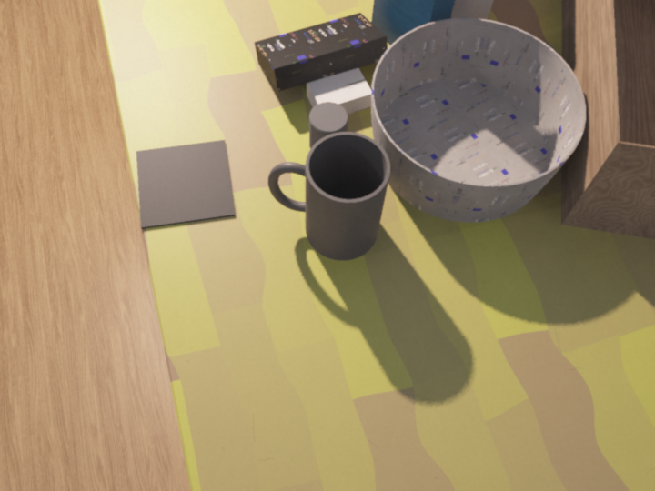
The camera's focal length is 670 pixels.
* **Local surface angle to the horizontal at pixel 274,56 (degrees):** 20
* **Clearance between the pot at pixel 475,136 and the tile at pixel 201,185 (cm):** 15.4
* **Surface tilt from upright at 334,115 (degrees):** 90
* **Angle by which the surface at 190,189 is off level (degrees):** 0
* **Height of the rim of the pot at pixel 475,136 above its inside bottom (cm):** 8.1
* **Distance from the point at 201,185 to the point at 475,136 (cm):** 29.8
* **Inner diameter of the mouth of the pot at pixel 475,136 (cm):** 20.4
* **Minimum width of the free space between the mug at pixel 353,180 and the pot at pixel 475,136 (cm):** 2.4
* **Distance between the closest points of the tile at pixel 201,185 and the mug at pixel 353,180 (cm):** 5.2
